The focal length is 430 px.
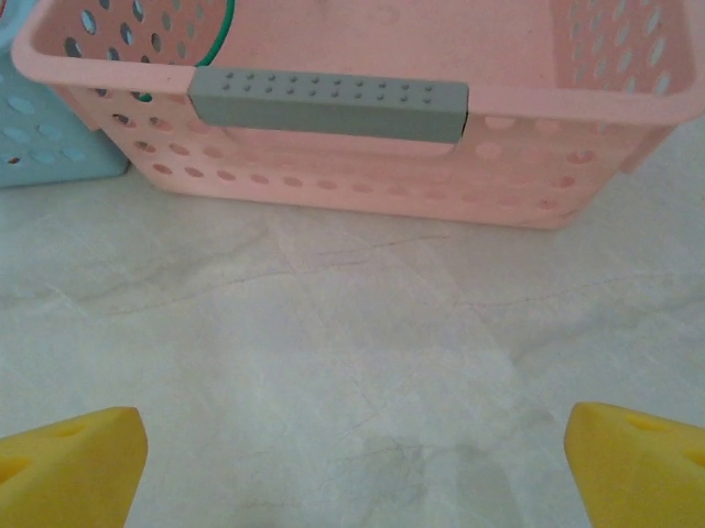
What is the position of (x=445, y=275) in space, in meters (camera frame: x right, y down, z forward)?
(0.042, 0.004, 0.183)

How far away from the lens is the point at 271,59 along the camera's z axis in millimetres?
241

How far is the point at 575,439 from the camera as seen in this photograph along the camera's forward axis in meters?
0.090

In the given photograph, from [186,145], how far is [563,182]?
0.142 metres

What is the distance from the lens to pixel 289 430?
0.528ft

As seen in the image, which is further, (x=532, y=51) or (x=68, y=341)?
(x=532, y=51)

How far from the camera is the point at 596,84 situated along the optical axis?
0.589 feet

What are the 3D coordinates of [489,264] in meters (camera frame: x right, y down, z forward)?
(0.060, 0.000, 0.184)

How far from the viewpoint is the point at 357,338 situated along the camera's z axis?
6.86 inches

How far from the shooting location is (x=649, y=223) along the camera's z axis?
187 millimetres

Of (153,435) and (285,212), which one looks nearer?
(153,435)

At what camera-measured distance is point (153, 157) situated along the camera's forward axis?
0.582ft

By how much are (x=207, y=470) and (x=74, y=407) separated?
62 mm

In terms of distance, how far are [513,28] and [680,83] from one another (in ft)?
0.464

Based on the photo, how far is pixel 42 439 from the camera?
76mm

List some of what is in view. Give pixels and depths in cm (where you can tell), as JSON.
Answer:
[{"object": "green cable", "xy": [226, 22]}, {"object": "pink basket", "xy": [529, 122], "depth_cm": 12.7}, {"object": "blue basket", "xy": [44, 144], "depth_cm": 18.8}]

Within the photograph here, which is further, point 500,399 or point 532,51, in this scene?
point 532,51

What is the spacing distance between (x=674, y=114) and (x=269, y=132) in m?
0.121
